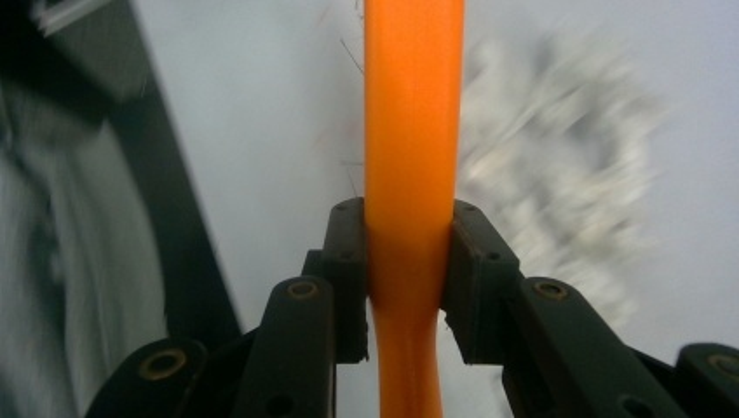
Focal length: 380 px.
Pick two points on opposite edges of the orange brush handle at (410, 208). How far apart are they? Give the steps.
Real size: about 2.1 cm
Endpoints: (366, 207), (453, 209)
Size in pixels = sqrt((453 - 366)^2 + (209 - 207)^2) = 87 px
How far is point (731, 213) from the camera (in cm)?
19.7
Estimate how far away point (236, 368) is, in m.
0.07
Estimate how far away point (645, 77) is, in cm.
21.2
